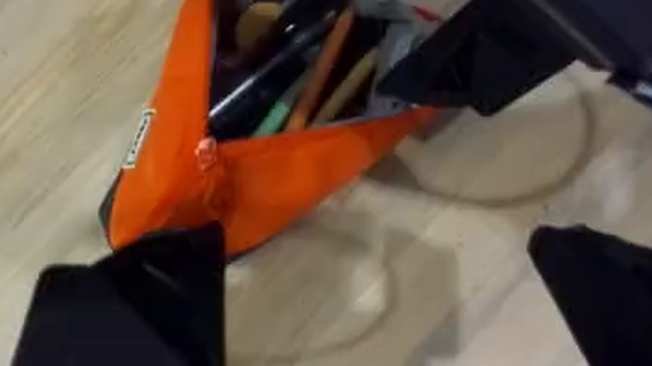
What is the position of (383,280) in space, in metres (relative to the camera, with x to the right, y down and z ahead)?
(0.034, 0.060, 0.426)

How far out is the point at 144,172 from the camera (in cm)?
35.2

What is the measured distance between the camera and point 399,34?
402mm

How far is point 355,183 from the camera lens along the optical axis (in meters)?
0.431

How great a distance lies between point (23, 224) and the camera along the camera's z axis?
399 millimetres

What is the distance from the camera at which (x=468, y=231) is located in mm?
438

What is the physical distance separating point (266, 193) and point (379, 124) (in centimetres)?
6.9

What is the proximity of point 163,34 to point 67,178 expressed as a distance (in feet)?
0.366

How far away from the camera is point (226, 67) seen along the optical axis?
0.390m

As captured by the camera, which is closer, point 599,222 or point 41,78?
point 41,78

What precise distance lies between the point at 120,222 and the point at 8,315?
0.104 metres

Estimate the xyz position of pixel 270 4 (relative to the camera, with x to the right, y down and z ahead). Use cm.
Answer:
(-3.3, -10.4, 39.5)

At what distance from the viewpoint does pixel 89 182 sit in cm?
40.8

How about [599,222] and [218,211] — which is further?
[599,222]

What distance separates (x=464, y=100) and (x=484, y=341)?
173mm

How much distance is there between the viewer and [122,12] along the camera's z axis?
0.424m

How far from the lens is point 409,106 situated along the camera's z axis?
1.200 ft

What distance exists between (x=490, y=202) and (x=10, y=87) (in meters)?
0.314

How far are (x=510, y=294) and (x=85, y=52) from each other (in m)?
0.308

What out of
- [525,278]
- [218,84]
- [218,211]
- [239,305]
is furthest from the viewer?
[525,278]

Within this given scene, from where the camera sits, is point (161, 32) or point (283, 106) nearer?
point (283, 106)

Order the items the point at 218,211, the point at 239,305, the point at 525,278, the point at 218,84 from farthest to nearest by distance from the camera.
the point at 525,278, the point at 239,305, the point at 218,84, the point at 218,211

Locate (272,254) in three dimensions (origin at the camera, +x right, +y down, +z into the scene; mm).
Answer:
(-34, 44, 418)
